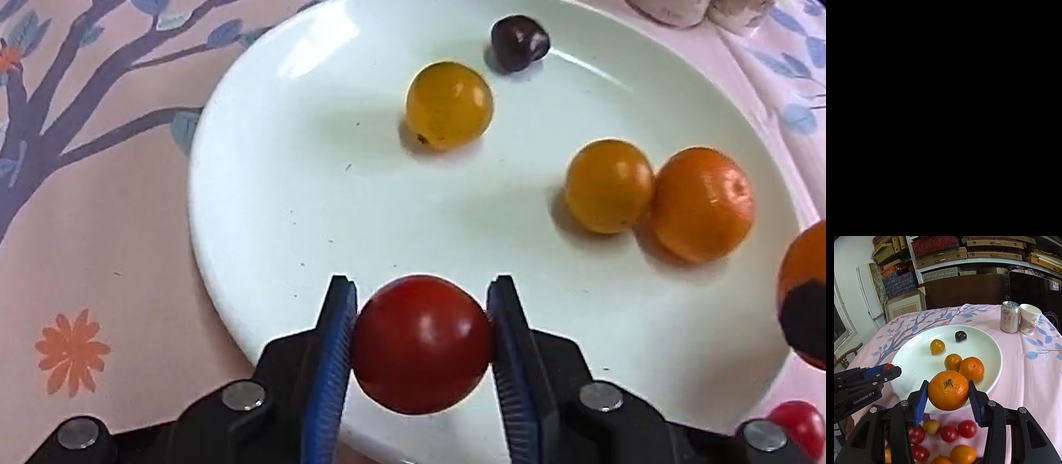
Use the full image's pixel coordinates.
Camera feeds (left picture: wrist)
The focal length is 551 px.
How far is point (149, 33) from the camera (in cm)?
28.3
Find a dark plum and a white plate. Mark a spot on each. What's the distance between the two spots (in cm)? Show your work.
Dark plum: at (520, 42), depth ≈ 27.3 cm
White plate: at (286, 196), depth ≈ 21.2 cm
Difference across the image ≈ 12.8 cm
Depth difference = 27.3 - 21.2 = 6.1 cm
Straight-line distance = √(difference across the image² + depth difference²) = √(12.8² + 6.1²) = 14.2 cm
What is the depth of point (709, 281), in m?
0.208
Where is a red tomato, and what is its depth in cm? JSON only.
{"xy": [421, 343], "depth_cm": 10.4}
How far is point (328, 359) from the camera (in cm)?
9.3
